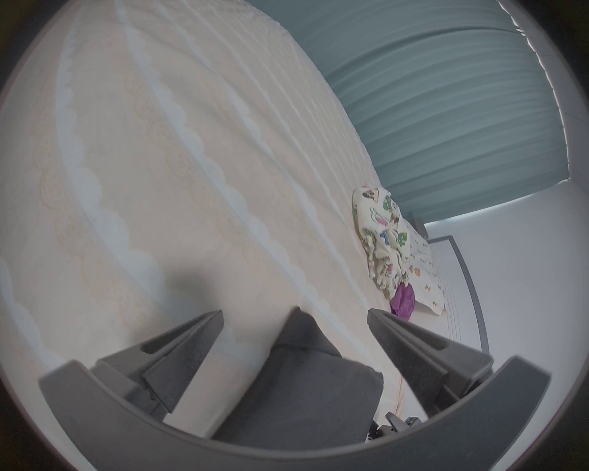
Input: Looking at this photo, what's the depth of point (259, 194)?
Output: Approximately 0.134 meters.
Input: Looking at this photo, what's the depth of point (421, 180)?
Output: Approximately 1.154 meters.
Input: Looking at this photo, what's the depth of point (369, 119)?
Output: Approximately 1.073 meters.
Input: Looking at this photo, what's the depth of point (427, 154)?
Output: Approximately 1.001 meters.
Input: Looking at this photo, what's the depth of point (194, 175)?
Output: Approximately 0.093 meters.
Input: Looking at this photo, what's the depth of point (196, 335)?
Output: Approximately 0.061 meters.
